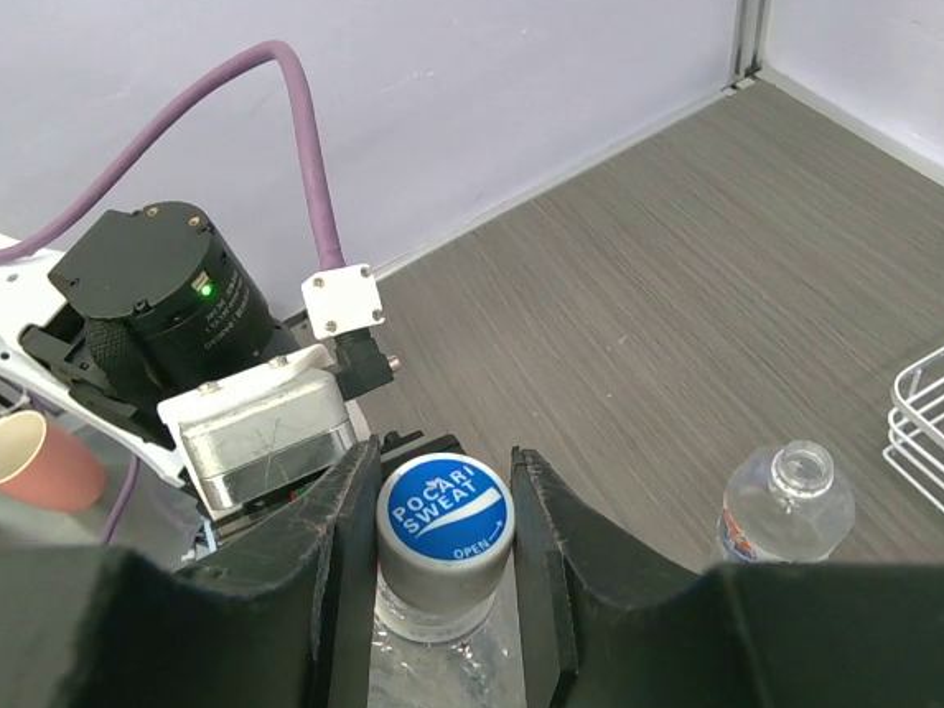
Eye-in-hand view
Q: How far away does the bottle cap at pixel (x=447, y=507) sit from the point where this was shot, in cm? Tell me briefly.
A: That's 12.8 centimeters.
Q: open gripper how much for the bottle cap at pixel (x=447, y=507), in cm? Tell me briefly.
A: Close to 2.6 centimeters.
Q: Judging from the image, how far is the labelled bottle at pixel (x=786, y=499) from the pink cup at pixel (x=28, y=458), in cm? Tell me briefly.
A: Estimated: 69.5 centimeters.
